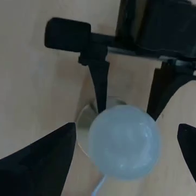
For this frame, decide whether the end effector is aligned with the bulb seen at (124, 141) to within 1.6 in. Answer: Yep
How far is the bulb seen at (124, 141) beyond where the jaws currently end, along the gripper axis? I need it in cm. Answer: 1.6 cm
